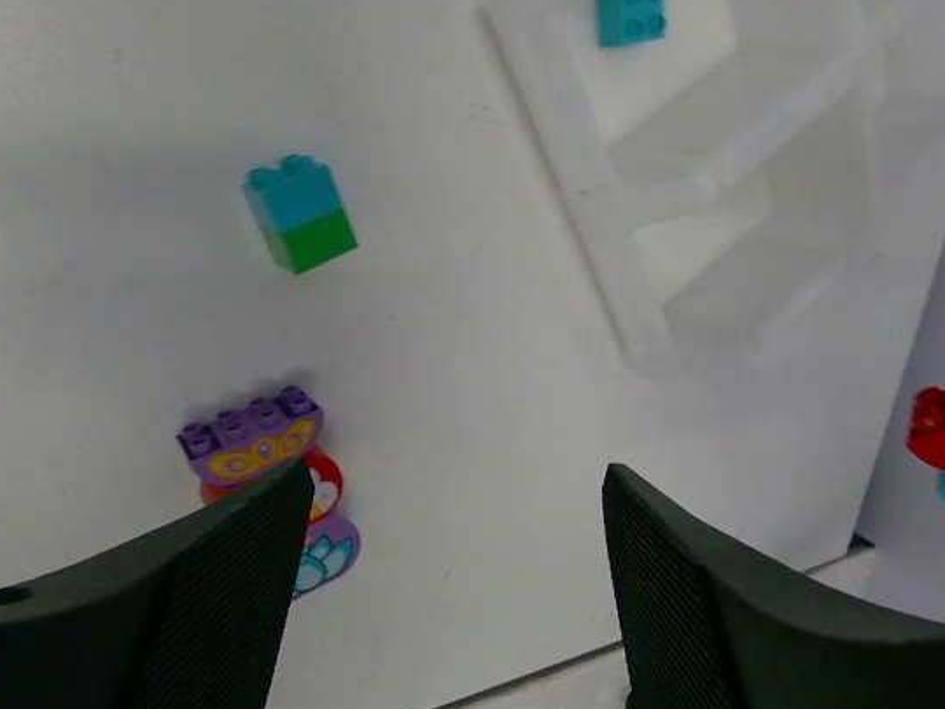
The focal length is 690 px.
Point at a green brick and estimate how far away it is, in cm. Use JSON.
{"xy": [326, 238], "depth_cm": 29.6}
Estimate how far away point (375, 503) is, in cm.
39.5
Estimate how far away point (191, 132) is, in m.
0.283
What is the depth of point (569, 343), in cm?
43.8
